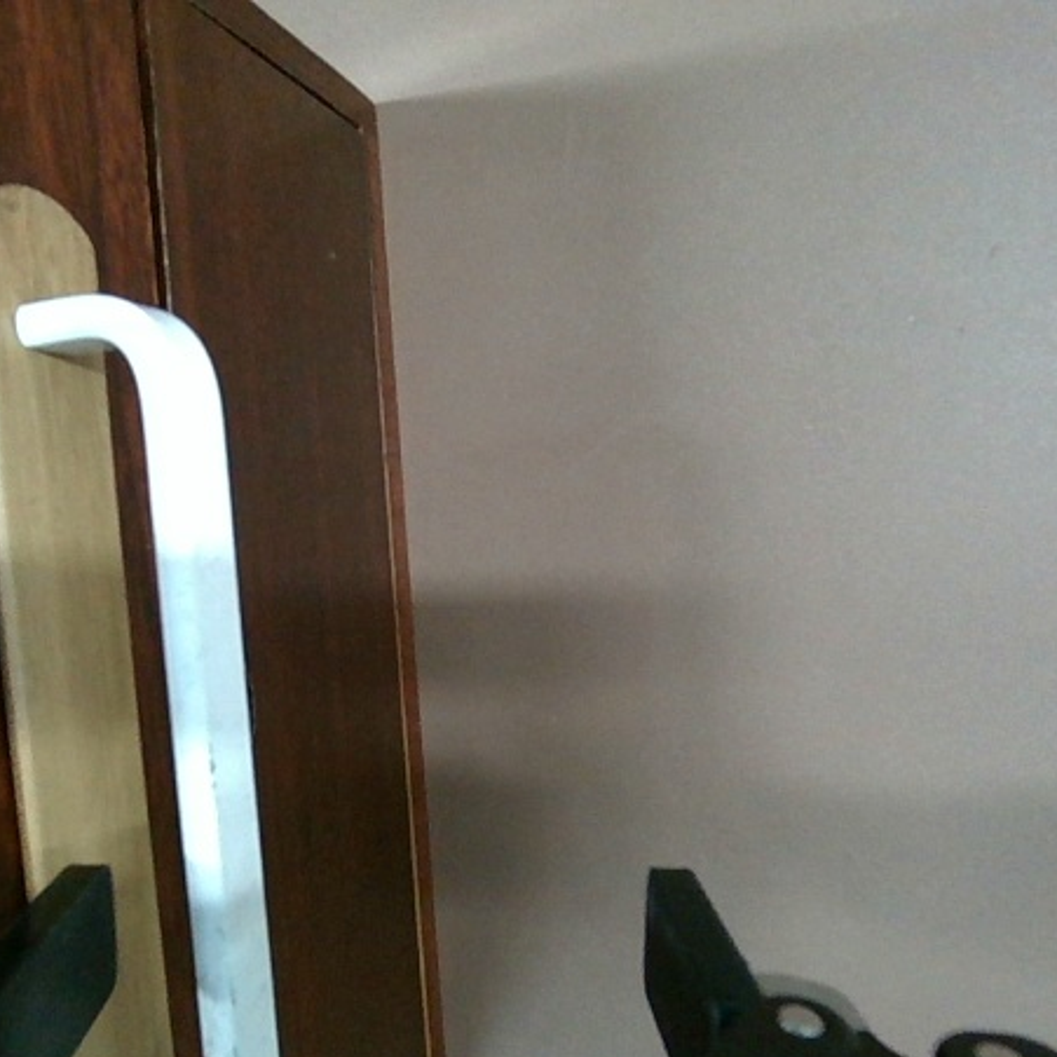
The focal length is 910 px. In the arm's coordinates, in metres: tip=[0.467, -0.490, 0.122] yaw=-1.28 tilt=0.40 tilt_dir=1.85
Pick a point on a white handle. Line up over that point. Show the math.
White handle: pixel (160, 345)
Spot straight below the gripper: (569, 735)
Offset right in the image ≈ -0.026 m
Offset up in the image ≈ 0.101 m
Image right, in the arm's axes = (cos(yaw), sin(yaw)) = (cos(-1.28), sin(-1.28)) = (0.287, -0.958)
Image up, in the arm's axes = (-sin(yaw), cos(yaw)) = (0.958, 0.287)
Move = offset right × image right + offset up × image up = -0.026 × (0.287, -0.958) + 0.101 × (0.958, 0.287) = (0.089, 0.054) m
New position = tip + move = (0.467, -0.490) + (0.089, 0.054) = (0.556, -0.436) m
Distance to move = √(0.089² + 0.054²) = 0.104 m
Lined up already (within 0.02 m)? 0.104 ≥ 0.02, so no
